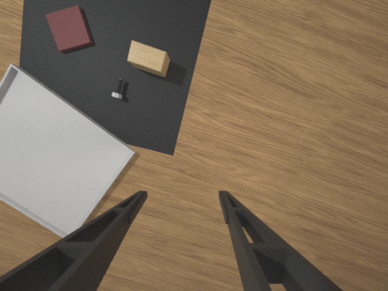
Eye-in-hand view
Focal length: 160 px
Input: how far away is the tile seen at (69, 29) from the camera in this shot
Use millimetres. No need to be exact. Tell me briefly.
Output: 295mm.
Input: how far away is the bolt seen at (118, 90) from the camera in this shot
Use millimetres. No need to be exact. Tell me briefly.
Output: 311mm.
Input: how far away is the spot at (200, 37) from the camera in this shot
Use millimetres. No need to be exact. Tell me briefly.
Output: 305mm.
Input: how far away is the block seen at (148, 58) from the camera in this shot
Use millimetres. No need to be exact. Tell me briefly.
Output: 273mm.
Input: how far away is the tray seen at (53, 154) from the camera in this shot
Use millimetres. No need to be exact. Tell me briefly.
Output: 343mm.
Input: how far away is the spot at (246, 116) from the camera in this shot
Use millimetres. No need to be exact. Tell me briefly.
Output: 332mm.
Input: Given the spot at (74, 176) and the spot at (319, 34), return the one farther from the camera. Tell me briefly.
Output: The farther one is the spot at (74, 176).
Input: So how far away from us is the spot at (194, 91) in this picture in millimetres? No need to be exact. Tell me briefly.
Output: I'd say 323mm.
